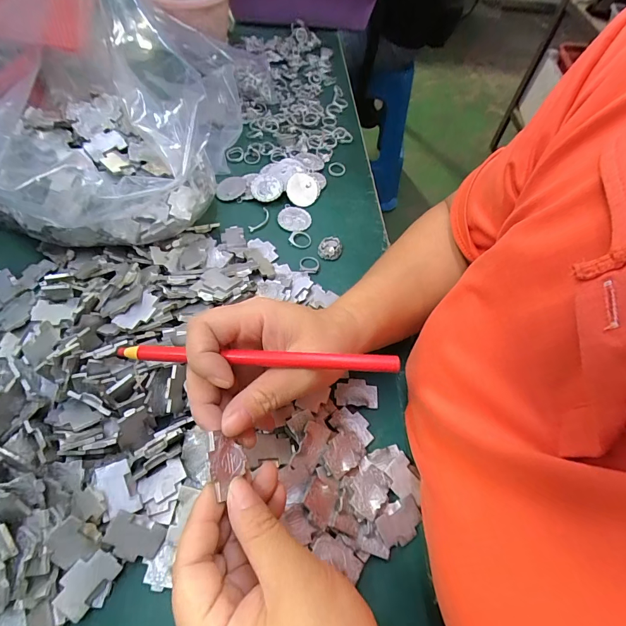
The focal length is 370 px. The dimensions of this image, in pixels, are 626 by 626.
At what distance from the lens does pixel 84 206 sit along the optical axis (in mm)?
336

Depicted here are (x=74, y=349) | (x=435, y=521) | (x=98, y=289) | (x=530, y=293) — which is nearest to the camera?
(x=530, y=293)

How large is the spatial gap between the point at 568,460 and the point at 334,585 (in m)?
0.11

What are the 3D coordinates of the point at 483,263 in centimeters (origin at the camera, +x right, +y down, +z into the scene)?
(10.2, -2.9, 22.2)

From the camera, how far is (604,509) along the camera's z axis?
0.13 metres

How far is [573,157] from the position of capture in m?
0.18

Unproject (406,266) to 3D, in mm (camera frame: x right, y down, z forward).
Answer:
(76, -38, 300)

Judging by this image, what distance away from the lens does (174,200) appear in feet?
1.16

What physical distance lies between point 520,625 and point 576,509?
0.05 metres

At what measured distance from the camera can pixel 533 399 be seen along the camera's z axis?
178 millimetres

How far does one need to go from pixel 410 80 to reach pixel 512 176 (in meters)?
0.98

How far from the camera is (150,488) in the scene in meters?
0.26

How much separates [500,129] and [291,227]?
1.44 meters

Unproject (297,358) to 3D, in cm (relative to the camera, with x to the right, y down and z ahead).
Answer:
(-0.9, 2.6, 20.9)

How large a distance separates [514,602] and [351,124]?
1.658 feet

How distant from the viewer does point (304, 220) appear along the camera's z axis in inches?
16.36

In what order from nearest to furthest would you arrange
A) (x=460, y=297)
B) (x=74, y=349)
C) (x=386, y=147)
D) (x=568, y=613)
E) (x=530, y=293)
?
(x=568, y=613) → (x=530, y=293) → (x=460, y=297) → (x=74, y=349) → (x=386, y=147)

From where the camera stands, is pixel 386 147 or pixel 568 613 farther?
pixel 386 147

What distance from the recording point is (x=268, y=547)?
0.17m

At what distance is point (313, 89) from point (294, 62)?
0.06 metres

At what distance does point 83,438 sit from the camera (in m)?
0.25

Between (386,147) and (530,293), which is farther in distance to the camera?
(386,147)

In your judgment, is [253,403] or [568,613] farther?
[253,403]
